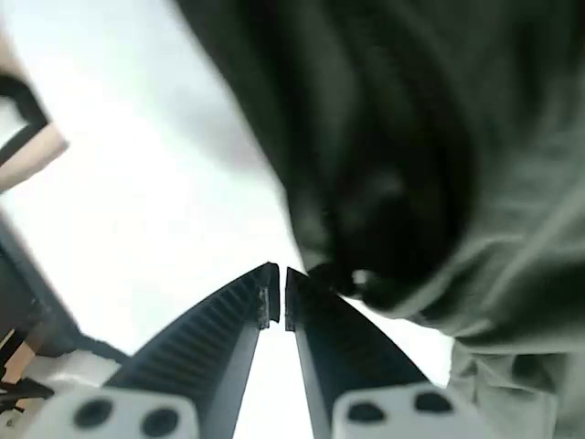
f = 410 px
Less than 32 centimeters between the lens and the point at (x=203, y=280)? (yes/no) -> yes
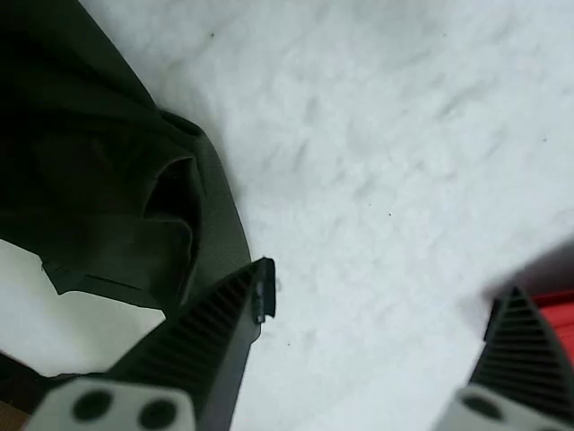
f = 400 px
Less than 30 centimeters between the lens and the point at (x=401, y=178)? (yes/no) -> yes
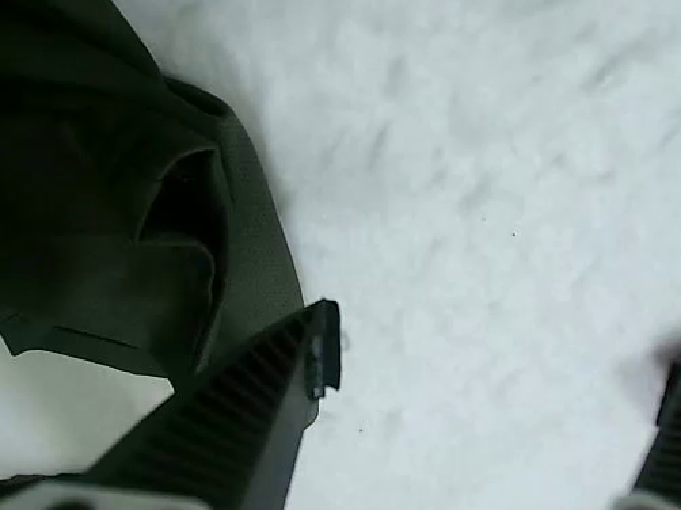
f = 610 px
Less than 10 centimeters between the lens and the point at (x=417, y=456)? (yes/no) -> no
